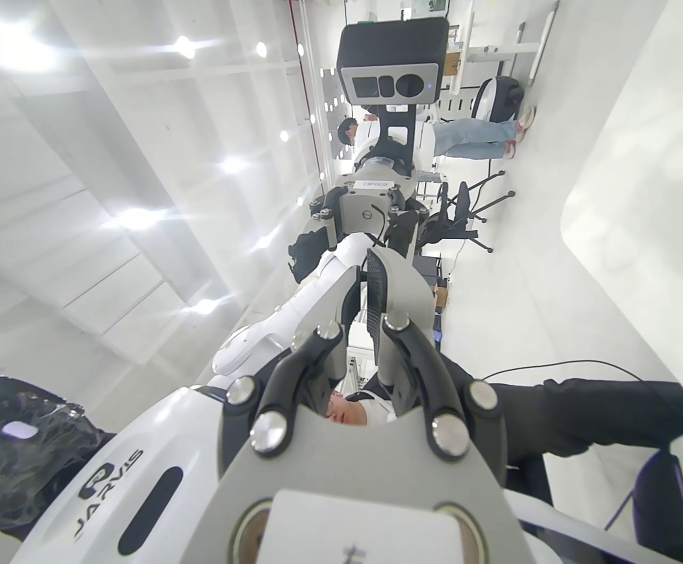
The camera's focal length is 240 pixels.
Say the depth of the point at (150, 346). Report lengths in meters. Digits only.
3.35

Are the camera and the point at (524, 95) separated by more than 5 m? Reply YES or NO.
NO

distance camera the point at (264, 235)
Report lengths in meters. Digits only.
4.93

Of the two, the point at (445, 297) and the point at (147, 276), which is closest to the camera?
point at (147, 276)

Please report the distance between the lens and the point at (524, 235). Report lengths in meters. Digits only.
1.90

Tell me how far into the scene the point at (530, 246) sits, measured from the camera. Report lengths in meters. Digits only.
1.80

